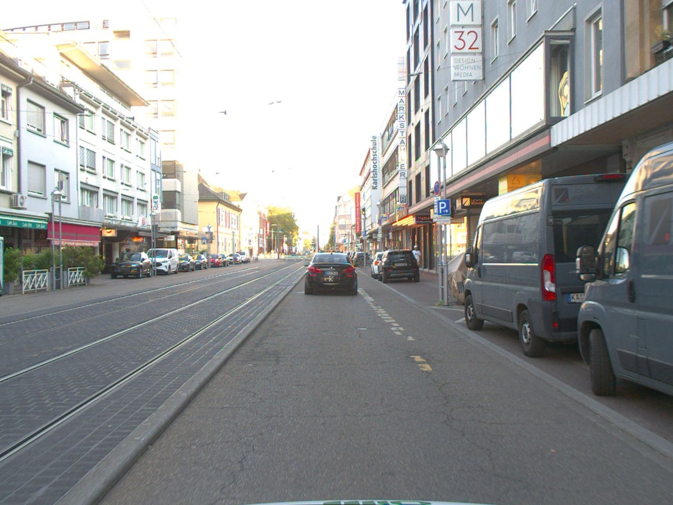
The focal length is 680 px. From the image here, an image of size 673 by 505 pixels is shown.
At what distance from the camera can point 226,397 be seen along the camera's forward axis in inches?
284

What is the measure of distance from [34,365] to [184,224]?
234 feet

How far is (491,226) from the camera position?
38.7 feet

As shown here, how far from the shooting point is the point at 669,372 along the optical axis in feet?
19.0

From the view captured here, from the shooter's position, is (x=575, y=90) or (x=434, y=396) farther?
(x=575, y=90)

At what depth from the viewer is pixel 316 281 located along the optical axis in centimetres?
2307

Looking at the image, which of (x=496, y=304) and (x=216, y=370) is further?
(x=496, y=304)

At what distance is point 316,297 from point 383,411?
15925 millimetres

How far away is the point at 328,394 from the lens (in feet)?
24.3

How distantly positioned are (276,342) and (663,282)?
269 inches

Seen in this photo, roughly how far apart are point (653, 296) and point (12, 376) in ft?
23.5

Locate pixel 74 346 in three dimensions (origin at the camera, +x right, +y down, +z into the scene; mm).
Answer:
(-4154, 1423, 10801)

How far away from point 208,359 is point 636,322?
5436mm

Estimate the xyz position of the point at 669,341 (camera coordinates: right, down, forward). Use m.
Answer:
(2.85, 0.73, 5.79)

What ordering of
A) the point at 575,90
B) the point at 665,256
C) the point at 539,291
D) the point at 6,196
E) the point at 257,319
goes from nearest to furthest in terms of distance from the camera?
the point at 665,256 < the point at 539,291 < the point at 257,319 < the point at 575,90 < the point at 6,196

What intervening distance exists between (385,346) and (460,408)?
4247 millimetres

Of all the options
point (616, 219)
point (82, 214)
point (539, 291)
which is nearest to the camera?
point (616, 219)

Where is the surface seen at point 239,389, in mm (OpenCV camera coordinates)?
(-1089, 1456, 7631)

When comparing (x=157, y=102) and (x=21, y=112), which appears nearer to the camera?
(x=21, y=112)

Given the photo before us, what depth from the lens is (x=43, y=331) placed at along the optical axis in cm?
1330

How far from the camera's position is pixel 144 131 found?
6061 cm

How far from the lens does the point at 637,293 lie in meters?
6.28

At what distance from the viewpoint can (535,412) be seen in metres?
6.58
